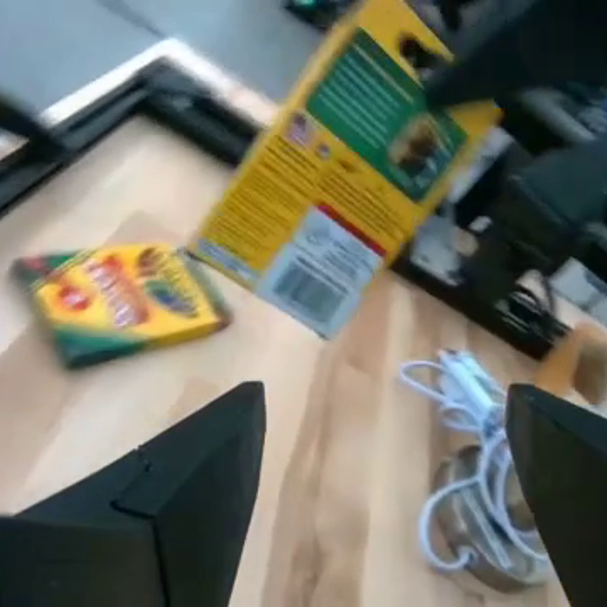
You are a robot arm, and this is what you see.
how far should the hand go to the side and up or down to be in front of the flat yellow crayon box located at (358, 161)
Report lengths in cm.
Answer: 0.3 cm left, 3.8 cm up
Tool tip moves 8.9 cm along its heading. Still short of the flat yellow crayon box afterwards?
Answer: yes
